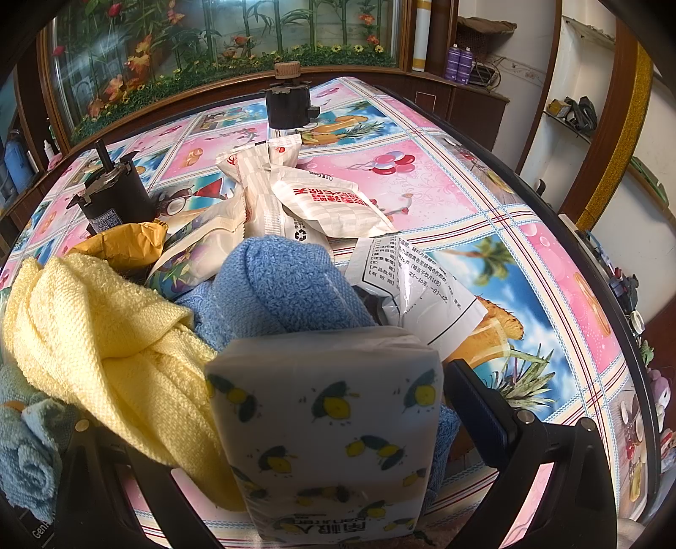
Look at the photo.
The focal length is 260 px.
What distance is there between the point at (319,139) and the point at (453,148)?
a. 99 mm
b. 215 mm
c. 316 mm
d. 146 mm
d. 146 mm
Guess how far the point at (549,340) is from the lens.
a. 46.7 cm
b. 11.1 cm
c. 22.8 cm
b. 11.1 cm
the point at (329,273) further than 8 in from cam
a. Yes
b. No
b. No
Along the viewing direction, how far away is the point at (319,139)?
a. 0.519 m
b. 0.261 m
b. 0.261 m
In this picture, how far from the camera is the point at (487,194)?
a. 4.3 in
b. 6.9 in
b. 6.9 in
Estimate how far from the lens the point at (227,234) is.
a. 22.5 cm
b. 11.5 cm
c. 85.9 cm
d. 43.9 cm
b. 11.5 cm
